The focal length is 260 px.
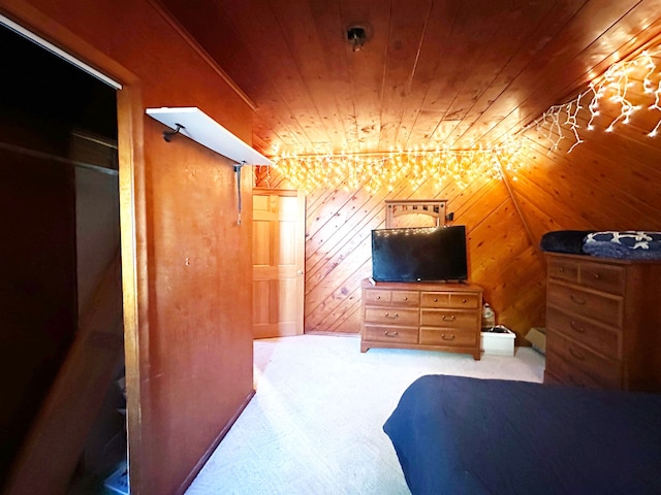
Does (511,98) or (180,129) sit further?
(511,98)

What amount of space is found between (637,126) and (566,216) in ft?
4.03

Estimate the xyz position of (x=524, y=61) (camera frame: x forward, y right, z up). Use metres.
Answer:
(1.51, 1.14, 1.09)

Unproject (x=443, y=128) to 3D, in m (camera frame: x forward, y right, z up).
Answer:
(2.54, 1.12, 1.18)

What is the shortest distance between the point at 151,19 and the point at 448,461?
2107 mm

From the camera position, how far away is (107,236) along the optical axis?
5.00 ft

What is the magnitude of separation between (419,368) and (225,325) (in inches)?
81.8

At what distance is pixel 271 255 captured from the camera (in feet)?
11.5

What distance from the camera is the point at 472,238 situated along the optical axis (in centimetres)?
331

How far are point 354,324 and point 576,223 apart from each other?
2626 mm

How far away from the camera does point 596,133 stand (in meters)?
1.62

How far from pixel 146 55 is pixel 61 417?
1741 mm

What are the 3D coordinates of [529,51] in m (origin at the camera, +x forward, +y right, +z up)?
(1.42, 1.10, 1.09)

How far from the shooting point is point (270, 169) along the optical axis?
3.60 meters

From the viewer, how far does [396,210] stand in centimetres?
345

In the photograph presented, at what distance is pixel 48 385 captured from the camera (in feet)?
4.40

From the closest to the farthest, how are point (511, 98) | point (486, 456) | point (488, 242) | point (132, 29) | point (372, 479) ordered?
1. point (486, 456)
2. point (132, 29)
3. point (372, 479)
4. point (511, 98)
5. point (488, 242)

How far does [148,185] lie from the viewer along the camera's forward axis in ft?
3.72

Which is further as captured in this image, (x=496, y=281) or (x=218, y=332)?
(x=496, y=281)

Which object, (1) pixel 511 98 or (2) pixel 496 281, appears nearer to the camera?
(1) pixel 511 98

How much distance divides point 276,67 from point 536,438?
2.23 meters

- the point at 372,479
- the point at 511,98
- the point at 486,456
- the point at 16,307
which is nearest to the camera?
the point at 486,456

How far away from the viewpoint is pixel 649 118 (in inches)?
51.4
